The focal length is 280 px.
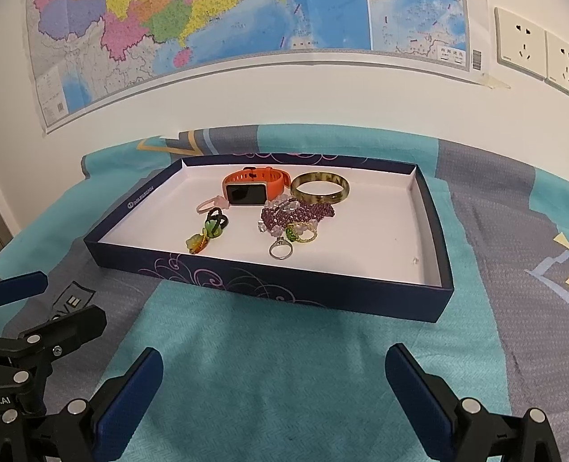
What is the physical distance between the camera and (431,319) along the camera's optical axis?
0.15m

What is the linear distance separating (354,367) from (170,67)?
1.560ft

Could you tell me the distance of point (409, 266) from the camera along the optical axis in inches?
7.58

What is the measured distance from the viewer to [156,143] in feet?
1.43

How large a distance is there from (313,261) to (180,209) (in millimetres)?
167

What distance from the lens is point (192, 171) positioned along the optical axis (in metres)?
0.35

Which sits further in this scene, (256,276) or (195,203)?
(195,203)

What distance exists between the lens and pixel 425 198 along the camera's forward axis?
230 mm

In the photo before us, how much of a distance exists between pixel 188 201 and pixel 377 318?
237mm

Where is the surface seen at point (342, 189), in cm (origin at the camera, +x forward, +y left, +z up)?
(29.5, -6.3, 4.7)

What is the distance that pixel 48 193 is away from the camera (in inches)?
25.66

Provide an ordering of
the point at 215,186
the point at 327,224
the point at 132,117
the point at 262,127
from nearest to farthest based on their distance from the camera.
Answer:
the point at 327,224, the point at 215,186, the point at 262,127, the point at 132,117

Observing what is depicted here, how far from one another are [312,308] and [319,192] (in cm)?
15.2

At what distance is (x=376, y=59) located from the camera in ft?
0.97

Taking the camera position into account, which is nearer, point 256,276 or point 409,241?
point 256,276

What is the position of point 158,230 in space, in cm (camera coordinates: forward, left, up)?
(25.8, 12.7, 0.3)

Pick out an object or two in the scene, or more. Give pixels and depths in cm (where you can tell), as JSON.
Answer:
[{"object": "purple bead bracelet", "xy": [298, 214]}, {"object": "silver ring", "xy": [281, 249]}, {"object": "green-brown bangle", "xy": [320, 188]}, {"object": "orange smartwatch", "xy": [253, 187], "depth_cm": 26.4}, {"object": "pink ring", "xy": [210, 204]}, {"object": "shallow dark-blue box", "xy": [271, 283], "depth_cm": 16.6}]

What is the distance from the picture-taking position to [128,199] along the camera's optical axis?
26.6cm
